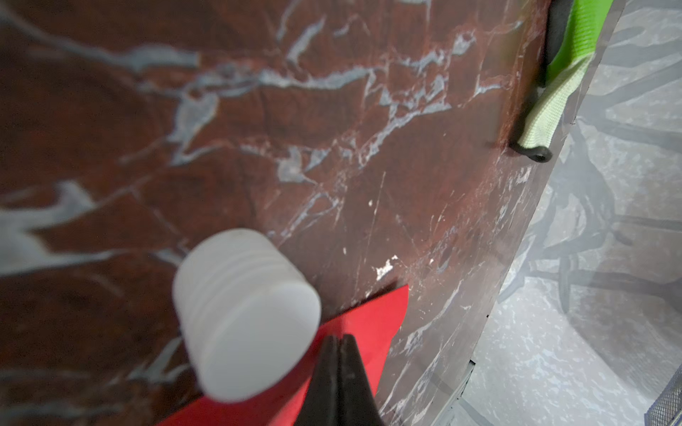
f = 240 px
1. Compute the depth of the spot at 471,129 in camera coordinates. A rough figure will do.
12 centimeters
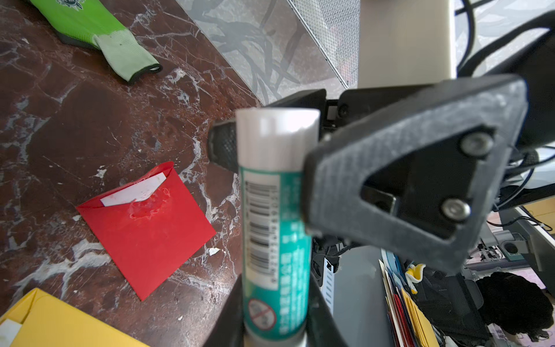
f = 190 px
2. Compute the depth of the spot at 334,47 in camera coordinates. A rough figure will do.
44 centimeters
